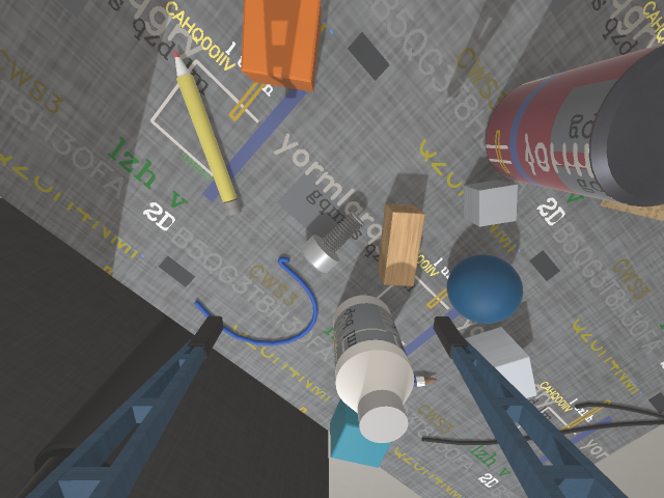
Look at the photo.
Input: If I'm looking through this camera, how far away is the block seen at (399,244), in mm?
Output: 238 mm
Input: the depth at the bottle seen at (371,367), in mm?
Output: 207 mm
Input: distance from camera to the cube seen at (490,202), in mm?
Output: 233 mm
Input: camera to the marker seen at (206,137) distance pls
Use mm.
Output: 229 mm
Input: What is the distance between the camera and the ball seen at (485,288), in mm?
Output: 231 mm
